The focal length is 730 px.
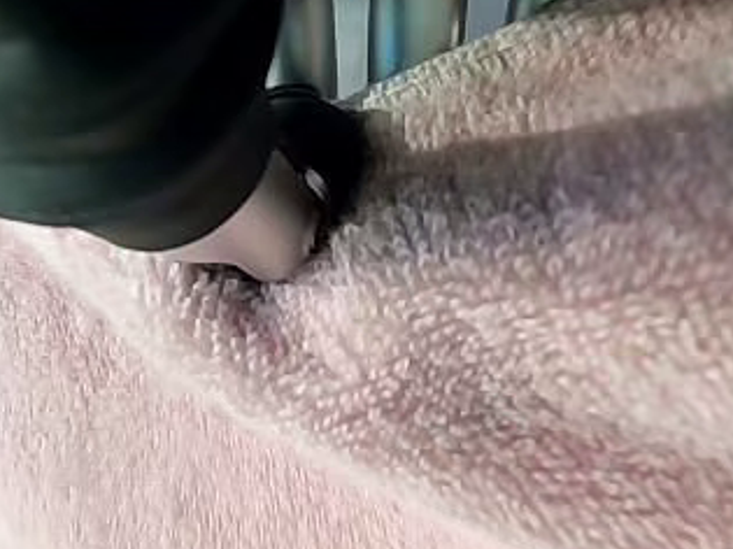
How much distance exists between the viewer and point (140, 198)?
0.083 metres

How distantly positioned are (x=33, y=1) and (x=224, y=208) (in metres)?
0.044

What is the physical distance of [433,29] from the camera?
0.105 metres

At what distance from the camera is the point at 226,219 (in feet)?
0.303

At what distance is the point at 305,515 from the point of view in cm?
12.7

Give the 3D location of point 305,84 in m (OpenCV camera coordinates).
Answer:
(-0.009, -0.027, 0.102)

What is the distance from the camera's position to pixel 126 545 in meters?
0.141

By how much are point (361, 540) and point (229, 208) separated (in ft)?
0.213

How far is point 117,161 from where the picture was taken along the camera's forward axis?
0.075 m

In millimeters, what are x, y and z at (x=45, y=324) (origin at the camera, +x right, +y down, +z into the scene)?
(-63, 10, 141)

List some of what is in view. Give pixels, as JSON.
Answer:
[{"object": "cloth", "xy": [620, 387]}]

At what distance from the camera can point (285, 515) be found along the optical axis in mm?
129

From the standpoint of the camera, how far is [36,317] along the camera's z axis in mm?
142
